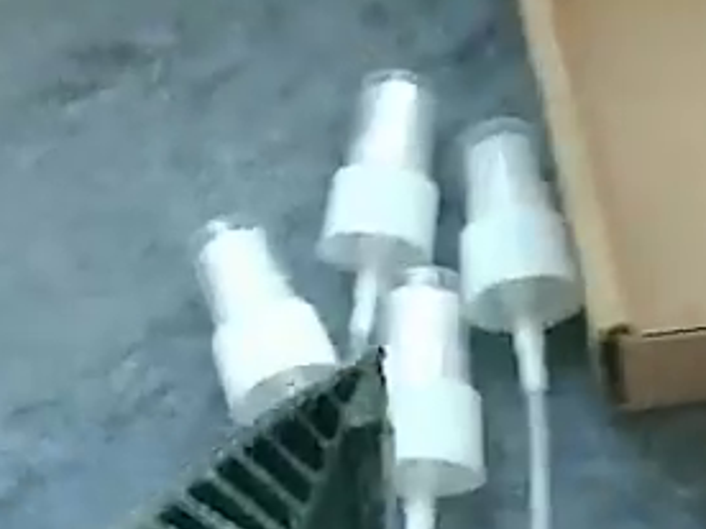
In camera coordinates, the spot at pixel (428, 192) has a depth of 23.5 centimeters.
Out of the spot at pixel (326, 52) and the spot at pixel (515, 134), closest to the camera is the spot at pixel (515, 134).
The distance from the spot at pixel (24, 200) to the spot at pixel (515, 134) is 11.9 centimeters.
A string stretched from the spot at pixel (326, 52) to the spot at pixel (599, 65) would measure 6.5 centimeters.
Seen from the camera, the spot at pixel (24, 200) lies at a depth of 27.7 centimeters.
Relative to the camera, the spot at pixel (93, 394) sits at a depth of 25.0 centimeters.
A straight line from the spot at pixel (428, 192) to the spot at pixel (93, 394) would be 8.4 centimeters long.
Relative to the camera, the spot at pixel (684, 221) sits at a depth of 23.1 centimeters.
